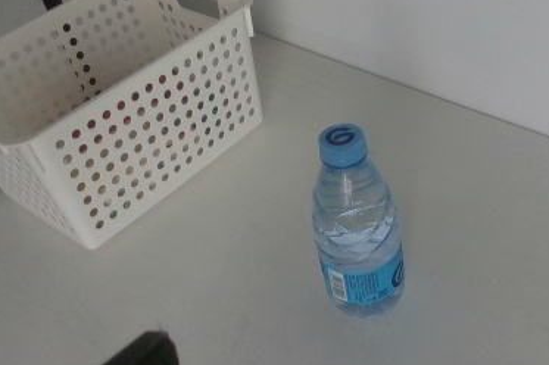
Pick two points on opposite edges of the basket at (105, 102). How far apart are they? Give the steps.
True size ≈ 22.0 cm
Edge pixels: (57, 7), (186, 179)
Apparent size = √((186 - 57)² + (179 - 7)²) = 215 px
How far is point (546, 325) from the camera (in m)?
0.499
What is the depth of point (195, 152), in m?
0.669
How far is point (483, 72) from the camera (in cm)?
67.2
